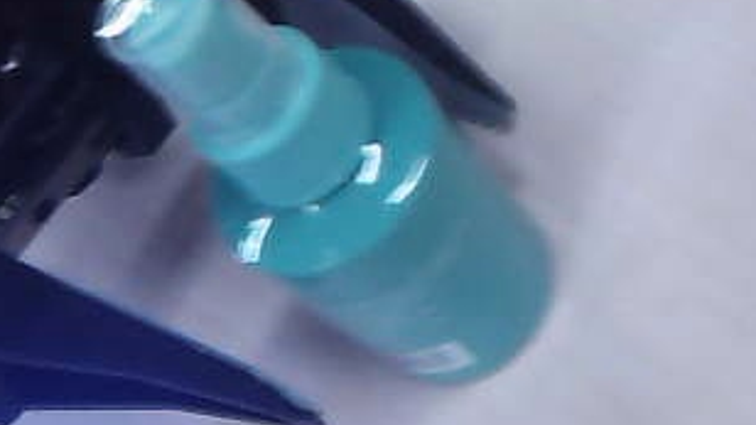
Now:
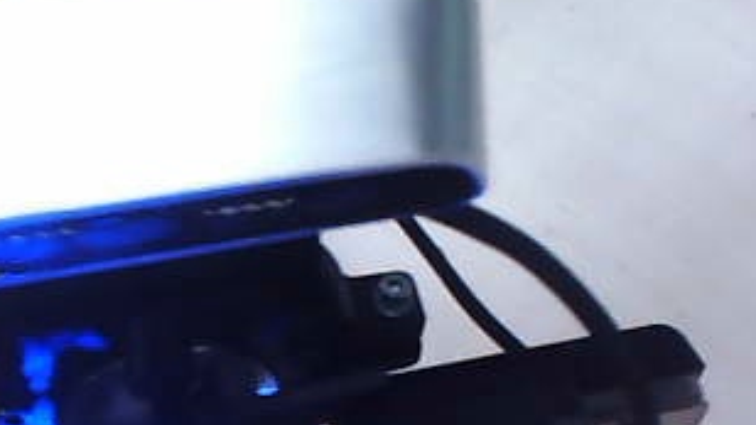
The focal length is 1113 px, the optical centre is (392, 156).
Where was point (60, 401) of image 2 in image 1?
moved
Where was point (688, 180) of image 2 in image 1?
hidden
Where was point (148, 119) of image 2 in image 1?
moved
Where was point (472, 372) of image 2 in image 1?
moved
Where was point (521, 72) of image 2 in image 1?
out of view
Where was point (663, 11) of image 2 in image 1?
out of view
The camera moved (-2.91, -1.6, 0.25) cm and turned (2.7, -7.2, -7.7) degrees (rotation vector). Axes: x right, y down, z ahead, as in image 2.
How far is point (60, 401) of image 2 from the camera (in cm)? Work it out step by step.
Match in image 1: it moved, so can't triangulate
Depth by eye: about 15.8 cm
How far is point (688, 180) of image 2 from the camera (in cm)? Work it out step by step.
Match in image 1: hidden, so can't triangulate
Depth by eye: about 29.5 cm
